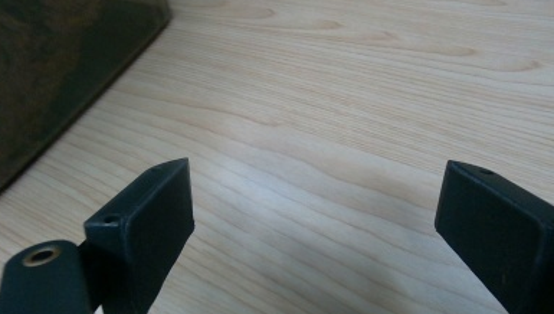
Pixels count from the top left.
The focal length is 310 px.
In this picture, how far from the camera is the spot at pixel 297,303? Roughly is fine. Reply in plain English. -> The depth of the spot at pixel 297,303 is 5 inches.
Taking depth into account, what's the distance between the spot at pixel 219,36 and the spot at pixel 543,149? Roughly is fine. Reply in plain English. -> In the real scene, the spot at pixel 219,36 and the spot at pixel 543,149 are separated by 8 inches, point to point.
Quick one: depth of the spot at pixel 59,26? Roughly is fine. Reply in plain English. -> In camera coordinates, the spot at pixel 59,26 has a depth of 6 inches.
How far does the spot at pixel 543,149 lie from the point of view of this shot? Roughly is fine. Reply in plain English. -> In this image, the depth of the spot at pixel 543,149 is roughly 6 inches.
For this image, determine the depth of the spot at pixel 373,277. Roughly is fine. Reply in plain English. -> Seen from the camera, the spot at pixel 373,277 lies at a depth of 5 inches.
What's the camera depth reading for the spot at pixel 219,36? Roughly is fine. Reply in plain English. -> The spot at pixel 219,36 is at a depth of 9 inches.
